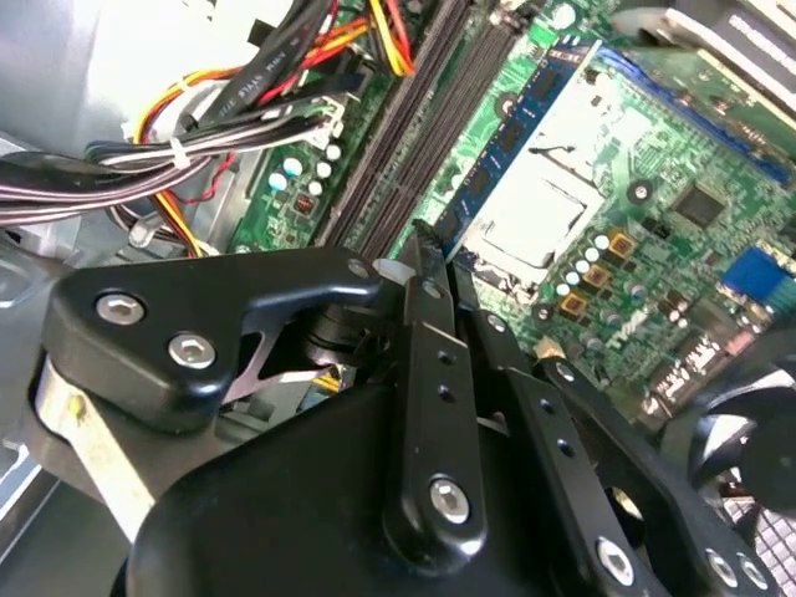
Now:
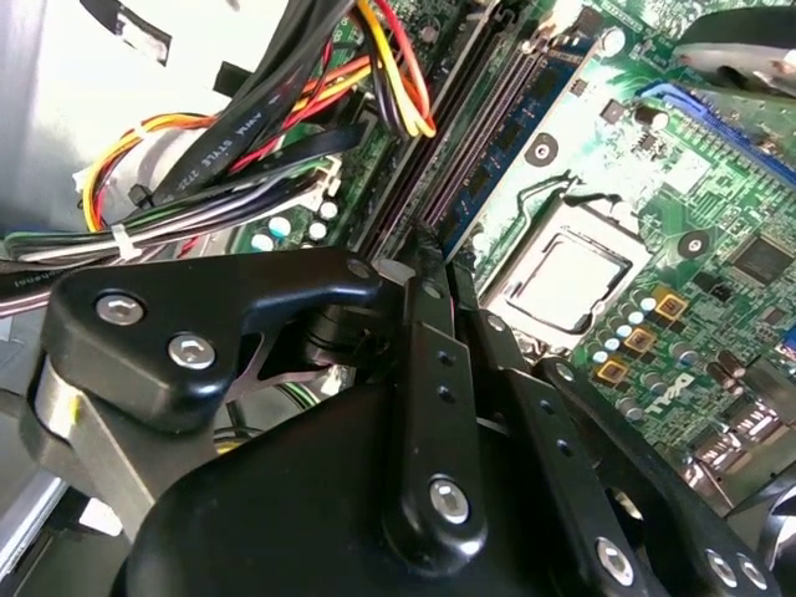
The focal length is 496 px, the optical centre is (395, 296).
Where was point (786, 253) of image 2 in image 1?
[718, 201]
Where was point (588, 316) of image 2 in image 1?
[552, 254]
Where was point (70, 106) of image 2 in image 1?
[121, 67]
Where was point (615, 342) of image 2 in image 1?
[575, 276]
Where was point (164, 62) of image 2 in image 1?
[211, 18]
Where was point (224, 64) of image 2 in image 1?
[256, 20]
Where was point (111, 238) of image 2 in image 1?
[169, 147]
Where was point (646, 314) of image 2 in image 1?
[601, 253]
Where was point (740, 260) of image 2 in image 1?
[680, 206]
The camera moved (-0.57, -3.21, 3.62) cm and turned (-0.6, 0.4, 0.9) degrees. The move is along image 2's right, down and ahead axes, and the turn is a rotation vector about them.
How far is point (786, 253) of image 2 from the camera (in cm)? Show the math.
Same point in image 1: (718, 201)
Lens distortion: small
Without the rotation = (718, 201) rotated by (0.6, -0.4, -0.9) degrees = (712, 191)
Parallax in x = 712 - 786 = -74 px
Pixels from centre = 712 - 395 = 317 px
Depth = (focal length * move right - pixels from centre * move ahead) / parallax = (496 * (-0.57) - 317 * 3.62) / (-74) = (-282.72 - 1147.54) / (-74) = -1430.26 / (-74) = 19.3 cm
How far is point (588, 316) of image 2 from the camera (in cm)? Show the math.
Same point in image 1: (552, 254)
Lens distortion: small
Without the rotation = (552, 254) rotated by (0.6, -0.4, -0.9) degrees = (548, 246)
Parallax in y = 246 - 316 = -70 px
Pixels from centre = 246 - 296 = -50 px
Depth = (focal length * move down - pixels from centre * move ahead) / parallax = (496 * (-3.21) - (-50) * 3.62) / (-70) = (-1592.16 - (-181)) / (-70) = -1411.16 / (-70) = 20.2 cm
